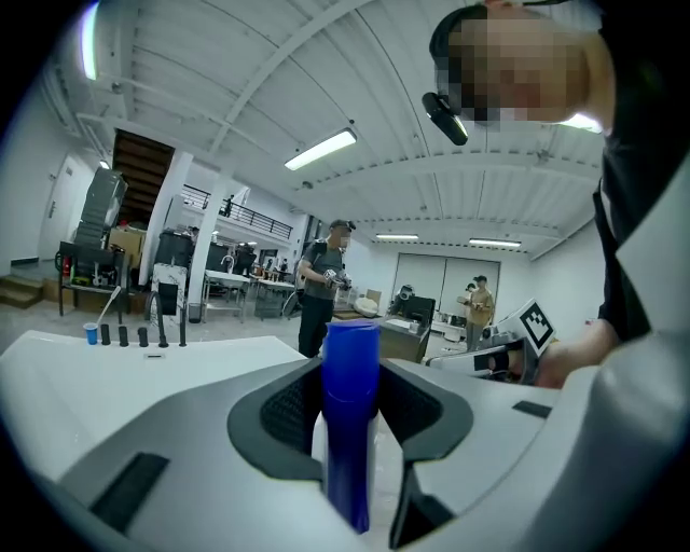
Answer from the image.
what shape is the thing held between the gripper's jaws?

a tall cylinder

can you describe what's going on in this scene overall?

it's a big white indoor workspace with desks, equipment and a railed upper level at the back. a gripper in the foreground is holding something blue over a white surface, while one person leans in close on the right and others stand further back.

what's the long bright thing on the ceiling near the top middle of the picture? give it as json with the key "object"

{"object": "ceiling light"}

What depth does the camera see the spot at (471, 167) at? Roughly is fine.

Its depth is about 1.5m.

Which is the closer of the two, the spot at (385, 342) or the person @ (323, 286)?

The spot at (385, 342), I think.

Give an estimate of the distance between the person @ (323, 286) and the spot at (471, 167). Roughly is fine.

My estimate is 2.3m.

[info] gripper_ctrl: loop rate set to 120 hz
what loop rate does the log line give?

the loop rate was set to 120 hz.

Am I right that the spot at (455, 184) is closer to the camera than the spot at (467, 175), or not? Write 1 for yes and 0 for no.

0

